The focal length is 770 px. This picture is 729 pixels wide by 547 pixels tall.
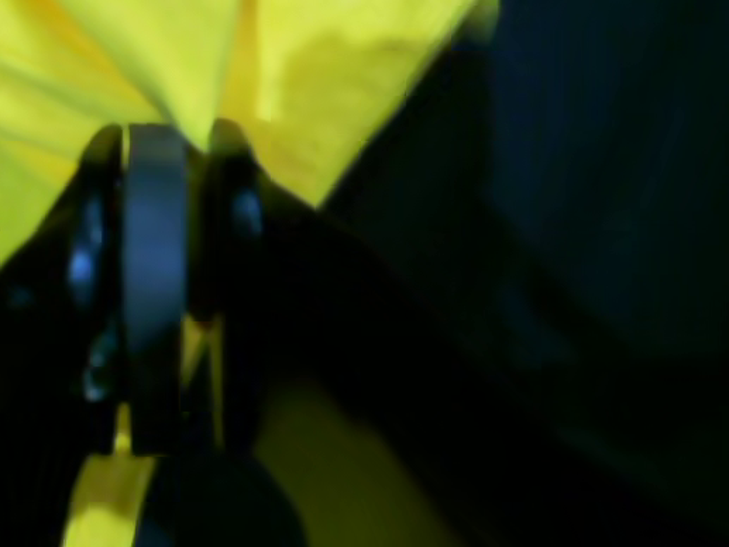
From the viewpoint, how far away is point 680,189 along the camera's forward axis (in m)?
0.20

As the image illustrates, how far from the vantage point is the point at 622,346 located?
0.20 metres

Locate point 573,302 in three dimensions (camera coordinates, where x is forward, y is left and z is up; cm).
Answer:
(19.6, -4.6, -0.6)

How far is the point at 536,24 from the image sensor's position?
0.639ft

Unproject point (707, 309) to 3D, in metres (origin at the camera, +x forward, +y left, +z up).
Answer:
(0.203, -0.076, -0.007)

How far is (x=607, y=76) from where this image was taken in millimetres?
198

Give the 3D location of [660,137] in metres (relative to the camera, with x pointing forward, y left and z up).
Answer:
(0.200, -0.067, 0.033)

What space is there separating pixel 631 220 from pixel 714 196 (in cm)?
2.0

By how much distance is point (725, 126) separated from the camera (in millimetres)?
203

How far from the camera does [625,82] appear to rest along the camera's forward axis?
199 mm

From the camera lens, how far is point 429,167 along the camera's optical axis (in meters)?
0.19

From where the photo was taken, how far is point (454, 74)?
19.1 centimetres

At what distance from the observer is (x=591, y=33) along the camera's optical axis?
0.20 m
